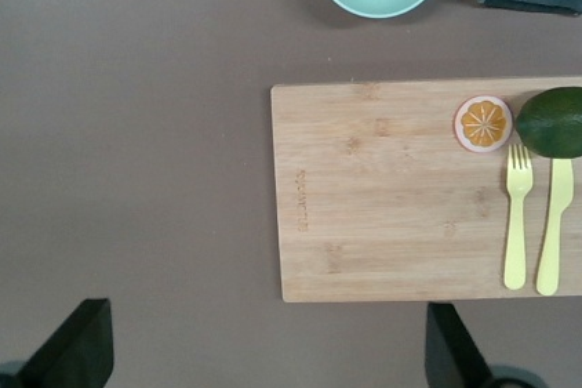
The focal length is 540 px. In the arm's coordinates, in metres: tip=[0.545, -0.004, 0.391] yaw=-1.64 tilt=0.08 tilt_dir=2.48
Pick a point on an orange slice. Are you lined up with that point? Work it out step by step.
Orange slice: pixel (482, 122)
Spot straight below the gripper: (312, 110)
Gap right in the picture: about 0.170 m
Gap up in the picture: about -0.012 m
Picture right, in the arm's axes = (cos(yaw), sin(yaw)) = (cos(-1.64), sin(-1.64)) = (-0.069, -0.998)
Picture up, in the arm's axes = (-sin(yaw), cos(yaw)) = (0.998, -0.069)
Move = gap right * picture right + gap up * picture up = 0.170 * (-0.069, -0.998) + (-0.012) * (0.998, -0.069) = (-0.024, -0.169) m
New position = tip + move = (0.545, -0.004) + (-0.024, -0.169) = (0.521, -0.173) m
Distance to move = sqrt((-0.024)^2 + (-0.169)^2) = 0.171 m
Lined up (within 0.02 m)? 0.171 >= 0.02, so no
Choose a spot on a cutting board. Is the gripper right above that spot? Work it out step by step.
Cutting board: pixel (393, 214)
Spot straight below the gripper: (312, 110)
Gap right in the picture: about 0.084 m
Gap up in the picture: about -0.112 m
Picture right, in the arm's axes = (cos(yaw), sin(yaw)) = (cos(-1.64), sin(-1.64)) = (-0.069, -0.998)
Picture up, in the arm's axes = (-sin(yaw), cos(yaw)) = (0.998, -0.069)
Move = gap right * picture right + gap up * picture up = 0.084 * (-0.069, -0.998) + (-0.112) * (0.998, -0.069) = (-0.118, -0.076) m
New position = tip + move = (0.545, -0.004) + (-0.118, -0.076) = (0.427, -0.080) m
Distance to move = sqrt((-0.118)^2 + (-0.076)^2) = 0.140 m
Lined up (within 0.02 m)? 0.140 >= 0.02, so no
